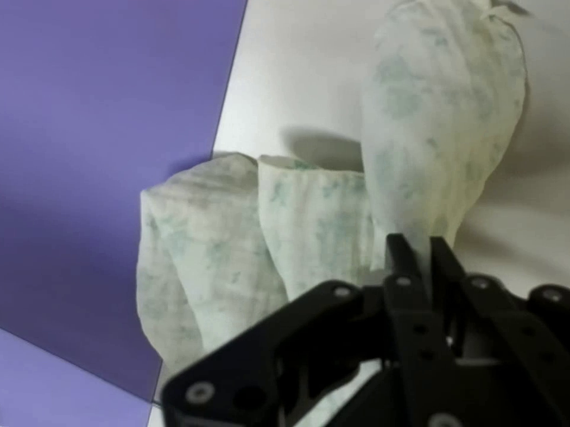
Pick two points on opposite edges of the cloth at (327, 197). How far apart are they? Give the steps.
Physical size ~ 21.2 cm
Edges: (145, 331), (522, 55)
Size in pixels = sqrt((522 - 145)**2 + (331 - 55)**2) = 467 px
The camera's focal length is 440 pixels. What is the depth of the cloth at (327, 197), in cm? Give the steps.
Depth = focal length * physical size / size in pixels = 440 * 21.2 / 467 = 20.0 cm
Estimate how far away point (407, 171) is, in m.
0.162
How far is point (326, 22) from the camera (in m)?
0.182
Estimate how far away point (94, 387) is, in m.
0.277
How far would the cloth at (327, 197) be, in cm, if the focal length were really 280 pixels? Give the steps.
Depth = focal length * physical size / size in pixels = 280 * 21.2 / 467 = 12.7 cm
